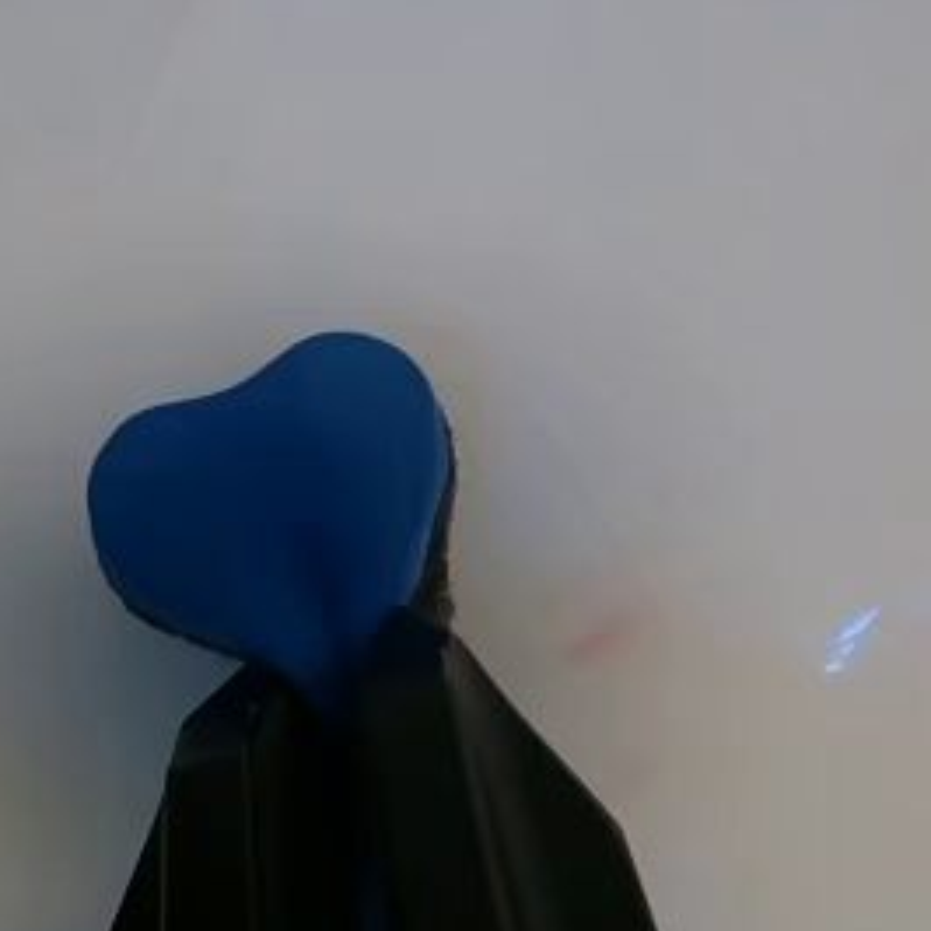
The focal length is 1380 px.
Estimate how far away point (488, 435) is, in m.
0.169
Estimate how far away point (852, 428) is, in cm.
15.2
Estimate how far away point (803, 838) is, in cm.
15.5
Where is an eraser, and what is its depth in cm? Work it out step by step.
Location: (271, 488)
Edge pixels: (202, 644), (345, 332)
Span in pixels = sqrt((345 - 202)^2 + (644 - 332)^2) = 343 px
Real span: about 3.4 cm
Depth = focal length * real span / span in pixels = 1380 * 3.4 / 343 = 13.7 cm
